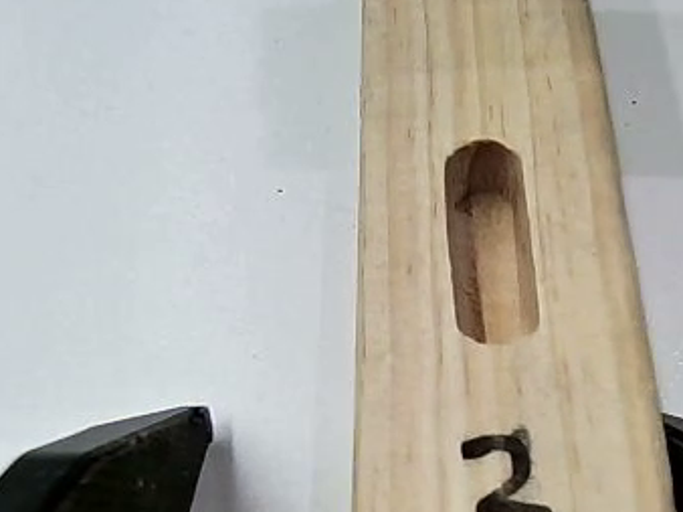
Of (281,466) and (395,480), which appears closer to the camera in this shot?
(395,480)

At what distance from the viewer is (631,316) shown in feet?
0.25

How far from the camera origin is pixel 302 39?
0.15 metres

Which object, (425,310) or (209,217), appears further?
(209,217)

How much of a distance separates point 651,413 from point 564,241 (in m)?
0.03

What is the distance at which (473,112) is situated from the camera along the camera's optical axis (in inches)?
3.83

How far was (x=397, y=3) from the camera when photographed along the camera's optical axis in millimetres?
113

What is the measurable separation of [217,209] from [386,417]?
0.06m

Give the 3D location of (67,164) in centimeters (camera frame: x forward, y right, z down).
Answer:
(13.6, -5.3, -1.6)

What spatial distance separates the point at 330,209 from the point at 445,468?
2.53 inches

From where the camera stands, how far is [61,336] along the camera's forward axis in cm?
11.5

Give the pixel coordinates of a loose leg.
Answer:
[471, 90]

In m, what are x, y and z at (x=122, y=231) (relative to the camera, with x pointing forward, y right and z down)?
(0.126, -0.040, -0.004)

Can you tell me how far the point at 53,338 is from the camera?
0.12 m

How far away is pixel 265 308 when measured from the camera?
0.371 ft

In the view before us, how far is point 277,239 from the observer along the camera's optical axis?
121 millimetres

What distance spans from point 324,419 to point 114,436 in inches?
1.33

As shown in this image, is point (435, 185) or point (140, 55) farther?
point (140, 55)
